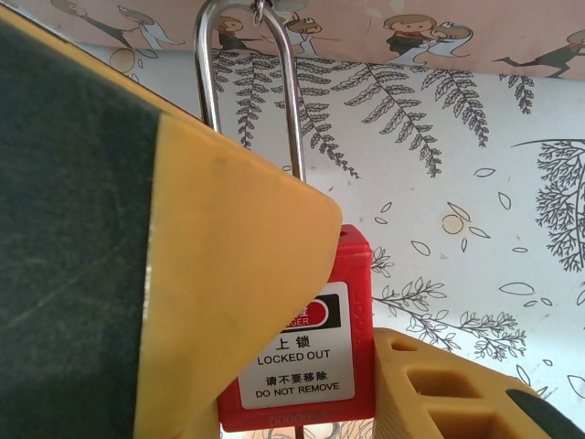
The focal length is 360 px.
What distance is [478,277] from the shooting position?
5.17 inches

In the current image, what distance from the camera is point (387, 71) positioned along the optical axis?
0.137 meters

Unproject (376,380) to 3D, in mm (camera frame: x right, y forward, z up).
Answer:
(17, 73, -33)

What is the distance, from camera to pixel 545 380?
0.127 metres

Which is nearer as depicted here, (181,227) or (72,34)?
(181,227)

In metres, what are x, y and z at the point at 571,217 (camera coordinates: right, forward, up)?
(0.097, 0.124, 0.001)

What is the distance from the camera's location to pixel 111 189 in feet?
0.104

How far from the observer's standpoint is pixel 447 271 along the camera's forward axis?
133 mm

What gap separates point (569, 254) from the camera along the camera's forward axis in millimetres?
125

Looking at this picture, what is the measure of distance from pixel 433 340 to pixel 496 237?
4.5 cm

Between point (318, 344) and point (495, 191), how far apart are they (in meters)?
0.095

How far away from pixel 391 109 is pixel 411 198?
0.113ft

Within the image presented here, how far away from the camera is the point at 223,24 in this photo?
0.426 feet

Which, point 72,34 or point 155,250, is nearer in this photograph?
point 155,250

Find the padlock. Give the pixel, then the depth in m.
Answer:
[297, 366], 0.074 m

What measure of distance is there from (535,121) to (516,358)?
85 mm

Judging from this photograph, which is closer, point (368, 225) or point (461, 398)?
point (461, 398)

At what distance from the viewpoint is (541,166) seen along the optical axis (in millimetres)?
126
